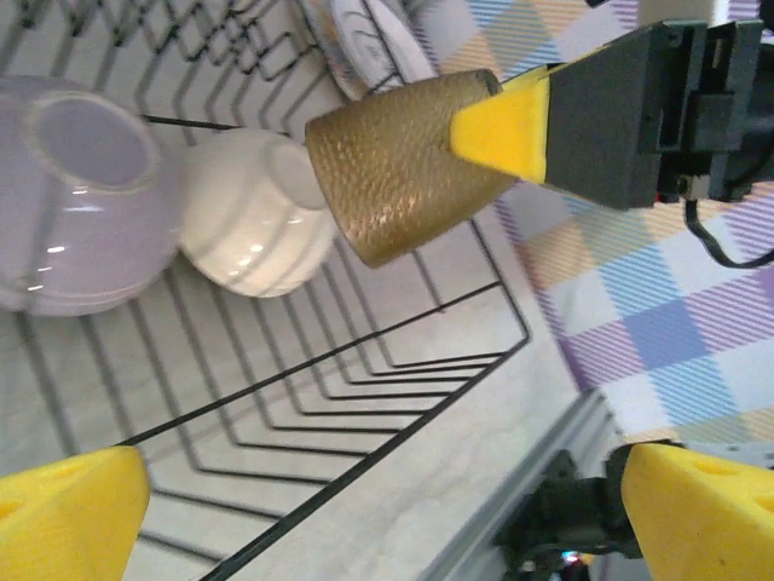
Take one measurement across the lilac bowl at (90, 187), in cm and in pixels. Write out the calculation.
Physical span ≈ 9.8 cm
Opposite edges: (91, 92), (91, 312)
Span in pixels = 312 - 92 = 220 px
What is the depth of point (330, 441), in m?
0.342
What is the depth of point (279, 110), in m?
0.443
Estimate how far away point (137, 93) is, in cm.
33.4
